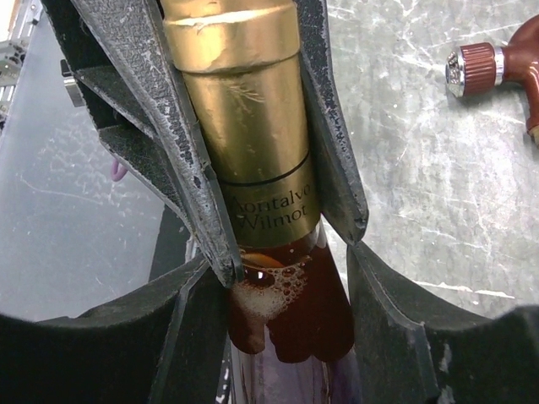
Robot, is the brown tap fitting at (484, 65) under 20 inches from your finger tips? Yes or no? yes
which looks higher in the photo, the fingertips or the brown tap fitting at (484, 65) the brown tap fitting at (484, 65)
